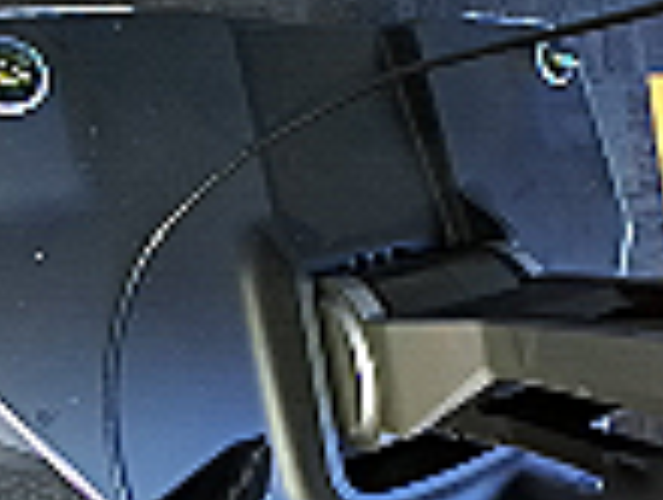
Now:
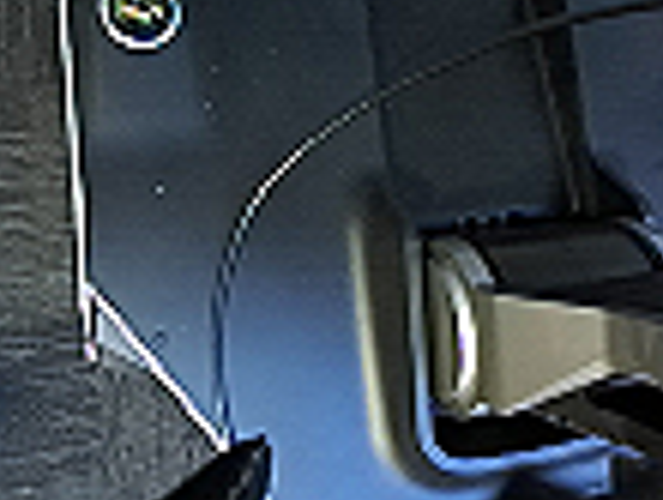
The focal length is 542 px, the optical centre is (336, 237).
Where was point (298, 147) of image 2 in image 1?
[183, 201]
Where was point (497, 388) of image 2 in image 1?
[397, 415]
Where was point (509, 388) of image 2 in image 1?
[407, 412]
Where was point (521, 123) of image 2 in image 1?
[395, 165]
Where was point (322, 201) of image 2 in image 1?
[212, 253]
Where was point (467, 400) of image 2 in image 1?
[371, 432]
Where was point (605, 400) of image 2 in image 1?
[496, 407]
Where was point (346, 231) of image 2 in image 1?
[239, 281]
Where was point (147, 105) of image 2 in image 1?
[18, 170]
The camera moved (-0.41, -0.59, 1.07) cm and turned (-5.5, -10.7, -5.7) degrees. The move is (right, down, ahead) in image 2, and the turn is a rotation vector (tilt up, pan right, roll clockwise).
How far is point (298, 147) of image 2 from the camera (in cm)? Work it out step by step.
In image 1: (183, 201)
Lens distortion: small
Without the rotation = (183, 201) rotated by (5.5, 10.7, 5.7) degrees = (293, 140)
Parallax in y = 140 − 147 = -7 px, too small to triangulate
Depth by eye ≈ 40.4 cm
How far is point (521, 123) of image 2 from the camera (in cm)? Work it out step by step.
In image 1: (395, 165)
Lens distortion: small
Without the rotation = (395, 165) rotated by (5.5, 10.7, 5.7) degrees = (513, 119)
Parallax in x = 513 − 521 = -8 px, too small to triangulate
Depth by eye ≈ 49.3 cm
